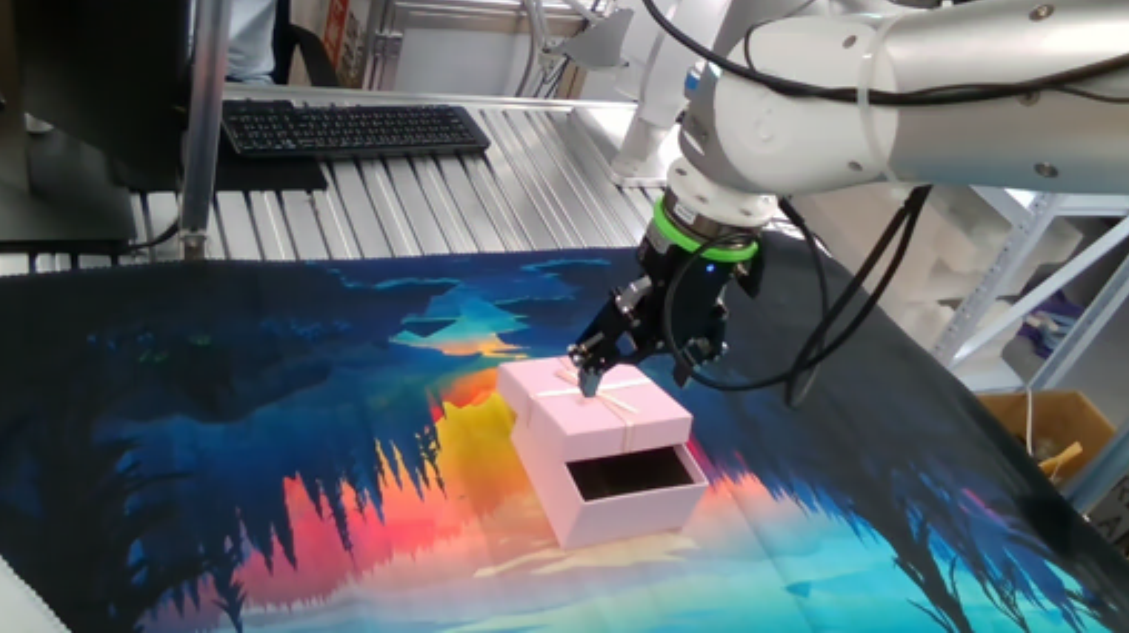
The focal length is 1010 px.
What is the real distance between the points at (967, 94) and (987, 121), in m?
0.015
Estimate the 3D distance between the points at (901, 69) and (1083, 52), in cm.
8.6
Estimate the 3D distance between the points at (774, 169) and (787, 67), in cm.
5.7
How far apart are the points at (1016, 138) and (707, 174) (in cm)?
30.9
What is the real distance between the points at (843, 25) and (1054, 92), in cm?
12.6
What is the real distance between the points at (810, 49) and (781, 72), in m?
0.020
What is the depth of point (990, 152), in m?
0.466
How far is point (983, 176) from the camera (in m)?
0.483
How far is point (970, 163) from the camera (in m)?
0.479
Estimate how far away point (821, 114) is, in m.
0.525
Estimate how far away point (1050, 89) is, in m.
0.433
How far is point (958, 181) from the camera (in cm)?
49.9
